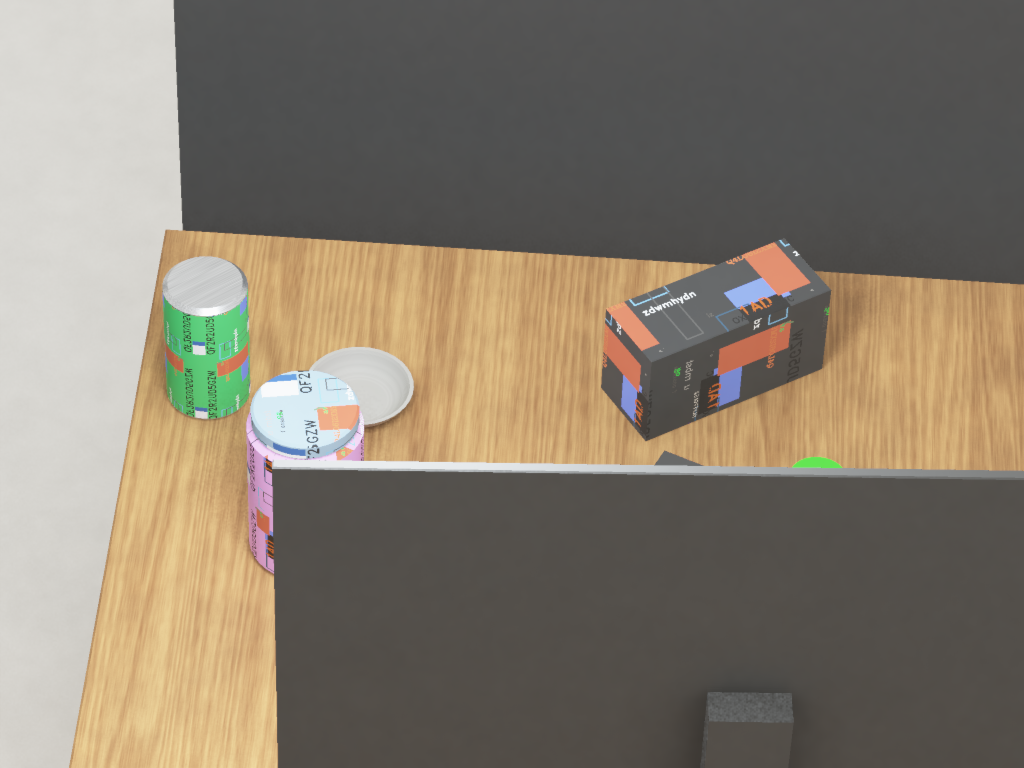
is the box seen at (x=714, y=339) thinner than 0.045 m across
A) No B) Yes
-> A
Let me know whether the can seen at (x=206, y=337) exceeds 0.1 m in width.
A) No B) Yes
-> A
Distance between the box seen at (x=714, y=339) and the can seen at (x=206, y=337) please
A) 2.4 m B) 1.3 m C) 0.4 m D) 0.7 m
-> C
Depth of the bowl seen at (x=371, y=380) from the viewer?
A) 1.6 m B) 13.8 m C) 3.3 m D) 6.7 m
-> C
